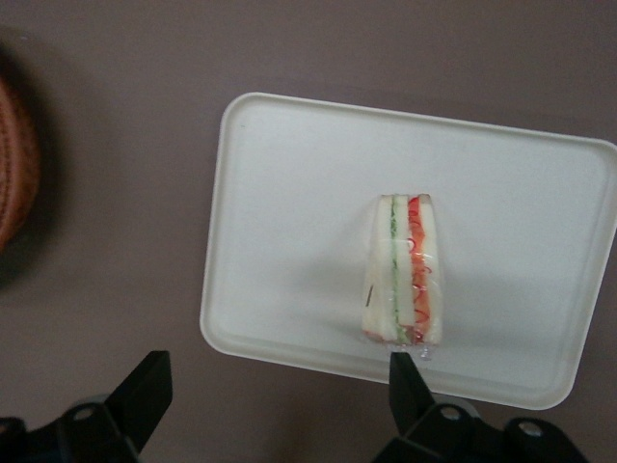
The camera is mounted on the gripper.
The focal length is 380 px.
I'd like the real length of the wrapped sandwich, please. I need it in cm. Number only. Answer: 14.1
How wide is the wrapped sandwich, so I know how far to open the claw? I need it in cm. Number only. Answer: 6.7
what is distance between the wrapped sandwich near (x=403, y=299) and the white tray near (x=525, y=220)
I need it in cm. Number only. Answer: 13.8
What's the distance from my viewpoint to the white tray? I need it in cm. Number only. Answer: 34.9
